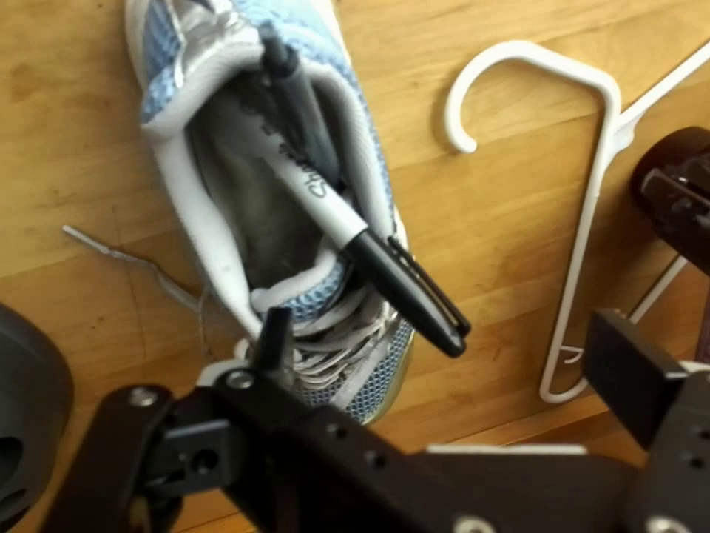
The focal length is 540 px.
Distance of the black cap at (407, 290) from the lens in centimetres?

~17.7 centimeters

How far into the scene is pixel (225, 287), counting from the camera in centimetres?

~18.8 centimeters

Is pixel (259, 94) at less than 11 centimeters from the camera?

no

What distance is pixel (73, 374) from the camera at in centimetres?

~31.5 centimeters

